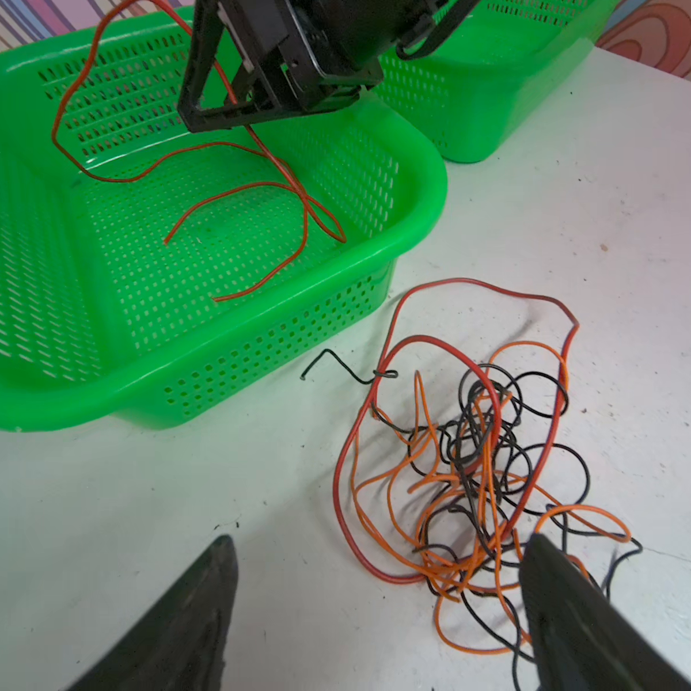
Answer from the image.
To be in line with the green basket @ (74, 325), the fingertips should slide 199 mm left.
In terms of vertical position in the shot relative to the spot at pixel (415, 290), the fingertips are further down.
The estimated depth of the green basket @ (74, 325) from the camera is 252 mm.
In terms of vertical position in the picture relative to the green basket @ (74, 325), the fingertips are further down.
